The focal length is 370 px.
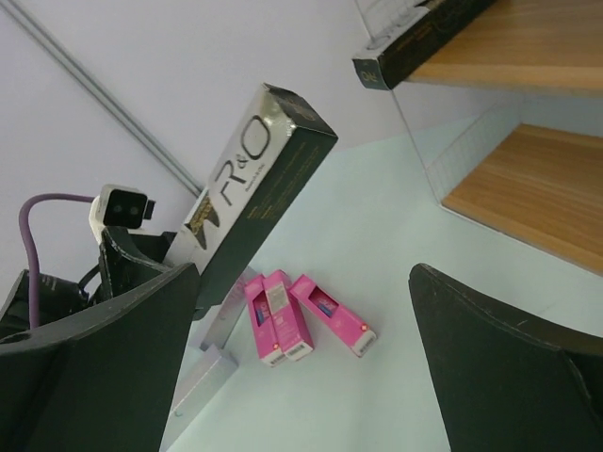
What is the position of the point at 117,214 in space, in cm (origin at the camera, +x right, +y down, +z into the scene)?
(-19.7, -1.5, 38.2)

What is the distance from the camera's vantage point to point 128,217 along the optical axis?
1.287 ft

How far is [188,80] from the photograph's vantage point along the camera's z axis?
80.0 centimetres

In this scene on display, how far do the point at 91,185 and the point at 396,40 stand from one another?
799 millimetres

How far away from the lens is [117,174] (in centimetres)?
93.5

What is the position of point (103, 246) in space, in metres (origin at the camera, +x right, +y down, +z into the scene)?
(-0.186, 0.016, 0.336)

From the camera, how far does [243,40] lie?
68.5 centimetres

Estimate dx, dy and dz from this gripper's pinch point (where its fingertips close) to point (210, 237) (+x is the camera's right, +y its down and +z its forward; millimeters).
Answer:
(-68, -10, 118)

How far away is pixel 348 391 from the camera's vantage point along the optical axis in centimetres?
46.7

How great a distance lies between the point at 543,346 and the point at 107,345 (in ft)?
0.298

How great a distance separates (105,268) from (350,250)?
38.6 centimetres

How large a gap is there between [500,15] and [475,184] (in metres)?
0.245

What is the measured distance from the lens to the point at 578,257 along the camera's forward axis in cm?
41.0

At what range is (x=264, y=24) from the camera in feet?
2.132

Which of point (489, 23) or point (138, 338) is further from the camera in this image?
point (489, 23)

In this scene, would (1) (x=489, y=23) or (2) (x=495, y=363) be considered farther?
(1) (x=489, y=23)

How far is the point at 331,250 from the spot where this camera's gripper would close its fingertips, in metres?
0.496

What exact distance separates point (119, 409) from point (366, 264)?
51.5 centimetres

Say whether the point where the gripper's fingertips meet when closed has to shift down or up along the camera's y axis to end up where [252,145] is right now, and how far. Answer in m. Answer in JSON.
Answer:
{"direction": "up", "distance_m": 0.068}

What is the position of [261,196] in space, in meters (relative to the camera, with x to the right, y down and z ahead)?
(-0.029, -0.021, 0.242)

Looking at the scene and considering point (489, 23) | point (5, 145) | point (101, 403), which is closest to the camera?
point (101, 403)

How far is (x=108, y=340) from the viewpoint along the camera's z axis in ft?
0.274

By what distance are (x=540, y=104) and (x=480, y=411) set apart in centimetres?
63.0

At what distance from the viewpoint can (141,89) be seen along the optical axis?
865 millimetres

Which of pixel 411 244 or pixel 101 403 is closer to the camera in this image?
pixel 101 403

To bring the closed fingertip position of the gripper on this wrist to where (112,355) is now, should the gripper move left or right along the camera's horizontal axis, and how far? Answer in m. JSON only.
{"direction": "left", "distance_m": 0.044}

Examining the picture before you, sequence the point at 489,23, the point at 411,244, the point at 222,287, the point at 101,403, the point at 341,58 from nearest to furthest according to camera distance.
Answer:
the point at 101,403, the point at 222,287, the point at 489,23, the point at 411,244, the point at 341,58
